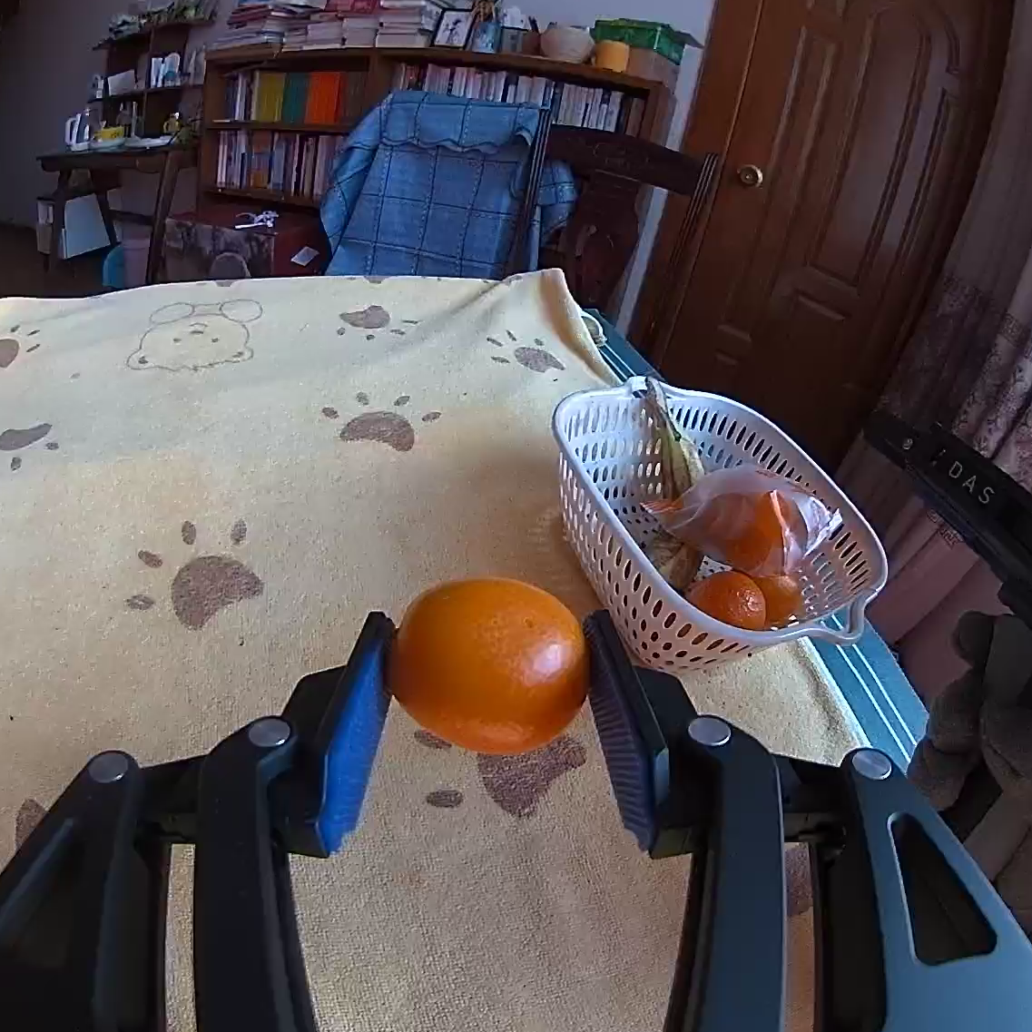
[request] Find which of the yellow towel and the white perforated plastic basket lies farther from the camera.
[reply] The white perforated plastic basket
